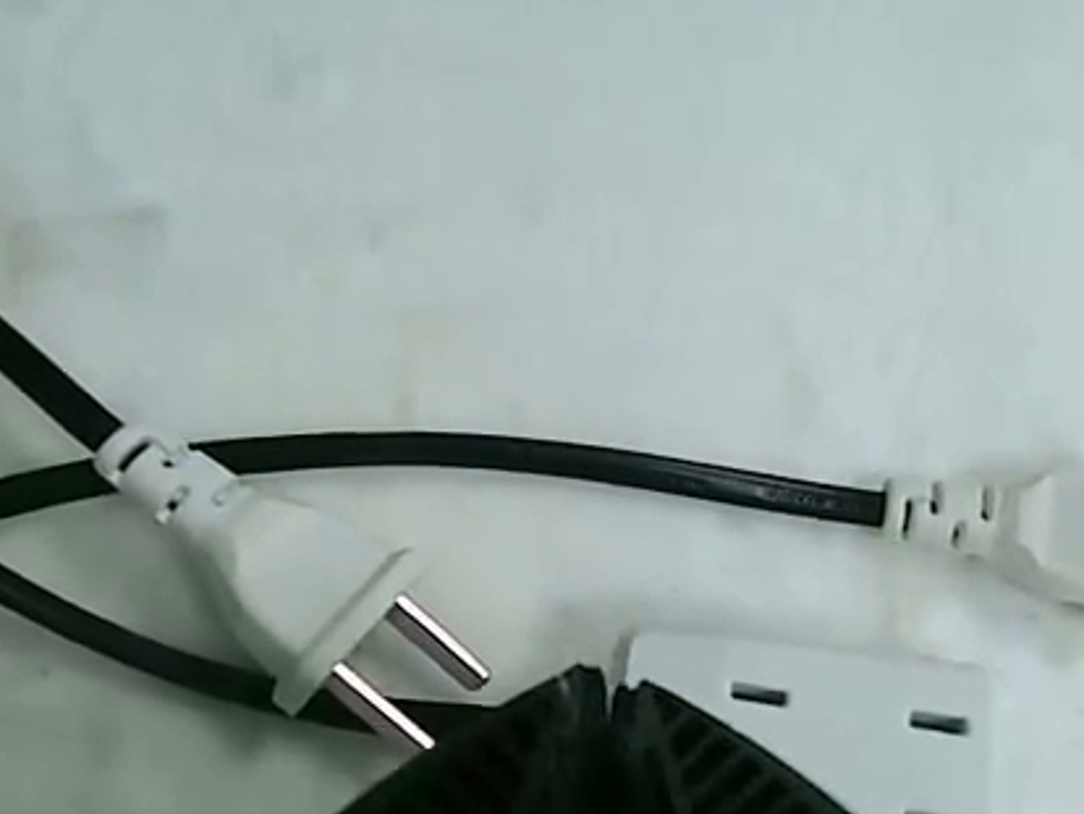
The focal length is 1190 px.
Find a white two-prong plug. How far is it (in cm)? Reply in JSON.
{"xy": [1072, 532], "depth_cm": 17.1}
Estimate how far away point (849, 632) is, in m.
0.171
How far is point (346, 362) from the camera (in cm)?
16.8
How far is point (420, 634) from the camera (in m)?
0.153
